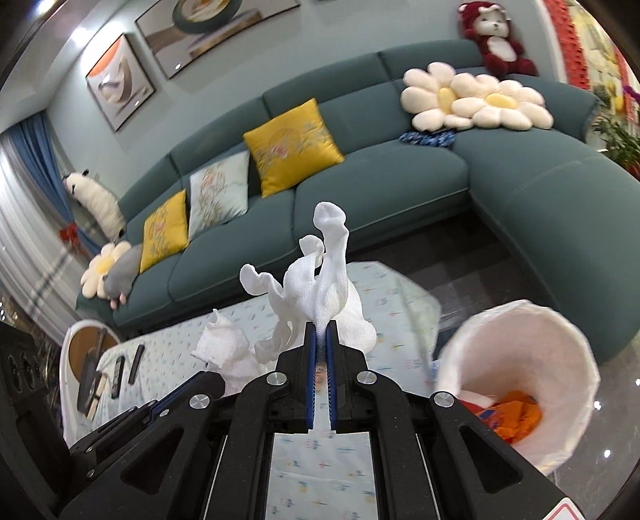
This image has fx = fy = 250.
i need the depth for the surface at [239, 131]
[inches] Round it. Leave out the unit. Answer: 48
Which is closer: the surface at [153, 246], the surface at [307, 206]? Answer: surface at [307, 206]
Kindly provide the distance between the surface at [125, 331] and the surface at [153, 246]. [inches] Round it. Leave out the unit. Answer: 25
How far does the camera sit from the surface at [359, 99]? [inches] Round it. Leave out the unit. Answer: 43
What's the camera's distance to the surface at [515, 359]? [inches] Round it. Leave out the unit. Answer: 13
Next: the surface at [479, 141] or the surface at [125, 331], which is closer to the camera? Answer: surface at [479, 141]
